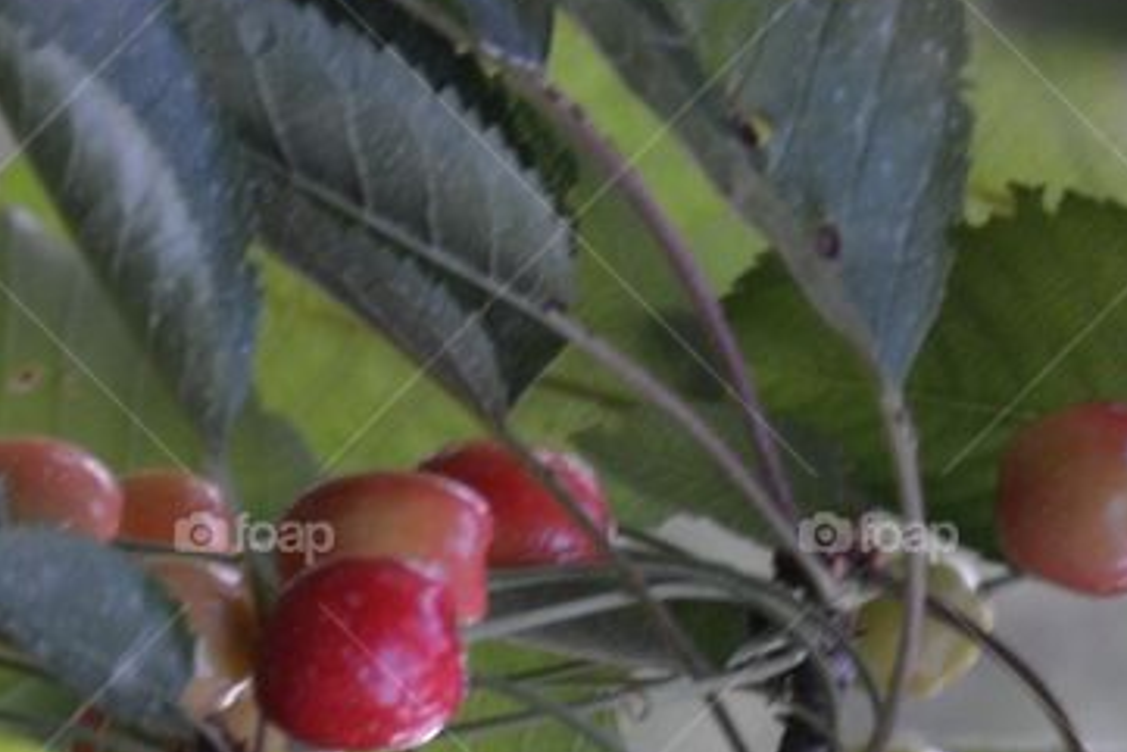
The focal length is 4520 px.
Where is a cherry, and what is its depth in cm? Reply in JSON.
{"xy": [360, 656], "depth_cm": 38.8}
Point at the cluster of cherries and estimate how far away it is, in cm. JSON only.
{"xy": [279, 656], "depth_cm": 39.3}
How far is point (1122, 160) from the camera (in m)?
0.49
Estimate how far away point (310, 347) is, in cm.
50.7
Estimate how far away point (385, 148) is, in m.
0.41
